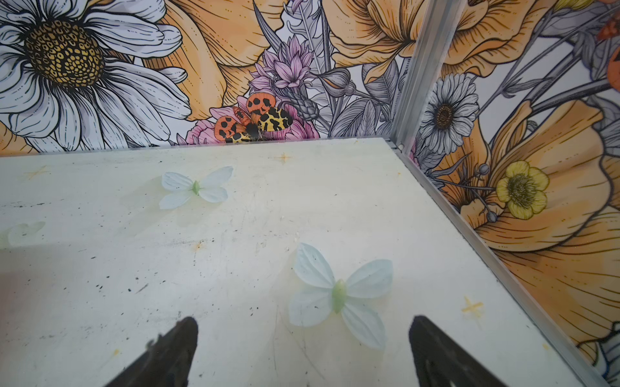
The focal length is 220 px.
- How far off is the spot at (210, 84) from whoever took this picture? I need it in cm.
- 37.3 cm
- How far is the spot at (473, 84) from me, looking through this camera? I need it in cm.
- 31.7 cm
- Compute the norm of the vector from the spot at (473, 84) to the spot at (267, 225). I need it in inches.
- 13.8 in
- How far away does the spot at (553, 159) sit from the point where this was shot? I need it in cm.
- 23.2 cm
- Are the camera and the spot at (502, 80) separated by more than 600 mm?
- no
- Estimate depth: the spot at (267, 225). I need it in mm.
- 266 mm
